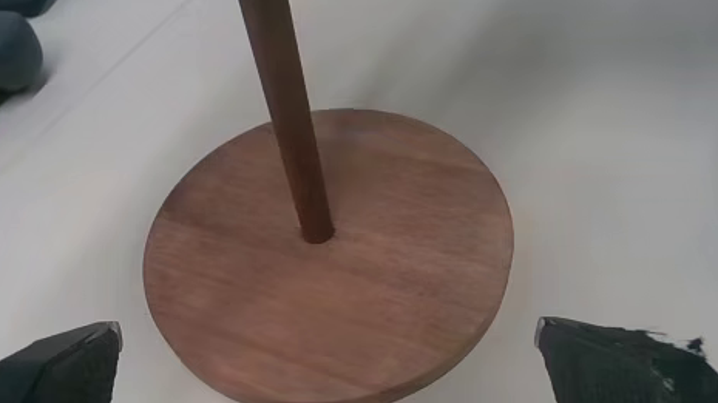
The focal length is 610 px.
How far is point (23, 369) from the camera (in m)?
0.075
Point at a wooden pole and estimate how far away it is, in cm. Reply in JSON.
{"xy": [275, 67], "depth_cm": 16.2}
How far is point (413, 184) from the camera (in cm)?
23.3
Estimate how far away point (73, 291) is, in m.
0.251
